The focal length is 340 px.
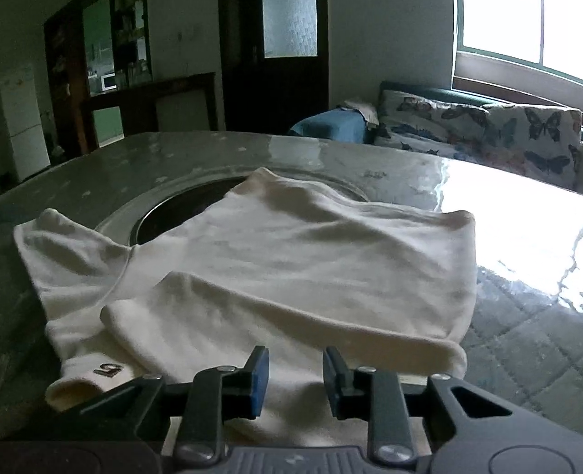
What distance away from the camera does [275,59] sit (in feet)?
7.677

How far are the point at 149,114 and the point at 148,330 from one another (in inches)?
119.68

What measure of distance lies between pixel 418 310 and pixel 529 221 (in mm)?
254

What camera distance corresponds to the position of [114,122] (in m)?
3.446

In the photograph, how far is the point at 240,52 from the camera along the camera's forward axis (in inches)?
94.42

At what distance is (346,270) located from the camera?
0.257m

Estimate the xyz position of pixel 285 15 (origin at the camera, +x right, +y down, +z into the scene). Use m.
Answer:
(-0.054, -1.852, 2.379)

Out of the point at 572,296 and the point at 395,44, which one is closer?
the point at 572,296

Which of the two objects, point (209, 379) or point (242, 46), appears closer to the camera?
point (209, 379)

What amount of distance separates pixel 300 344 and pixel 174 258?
150mm

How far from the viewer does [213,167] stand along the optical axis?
0.513 meters

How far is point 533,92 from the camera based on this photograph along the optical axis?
5.979ft

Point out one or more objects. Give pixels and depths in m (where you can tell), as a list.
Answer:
- table (568, 321): 0.196 m
- cream garment (295, 253): 0.287 m
- window (568, 25)
- butterfly-print cushion (522, 139): 1.382 m
- small logo tag (109, 369): 0.154 m

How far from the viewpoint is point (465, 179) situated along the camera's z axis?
45.9cm

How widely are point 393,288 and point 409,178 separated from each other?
0.265 meters

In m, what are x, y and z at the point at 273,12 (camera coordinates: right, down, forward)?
(-0.151, -1.841, 2.309)

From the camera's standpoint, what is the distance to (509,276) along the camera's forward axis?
0.250 metres

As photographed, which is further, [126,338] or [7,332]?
[7,332]
